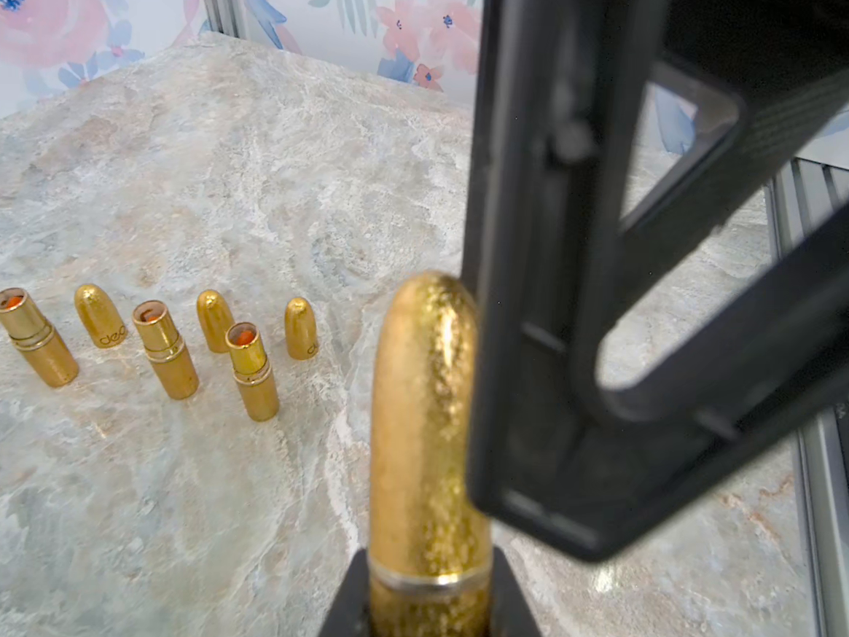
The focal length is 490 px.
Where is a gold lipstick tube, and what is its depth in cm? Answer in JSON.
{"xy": [19, 315], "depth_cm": 25.0}
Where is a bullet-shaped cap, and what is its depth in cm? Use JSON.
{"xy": [96, 309], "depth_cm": 29.2}
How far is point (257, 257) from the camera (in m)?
0.373
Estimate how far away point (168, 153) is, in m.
0.462
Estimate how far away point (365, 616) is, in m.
0.072
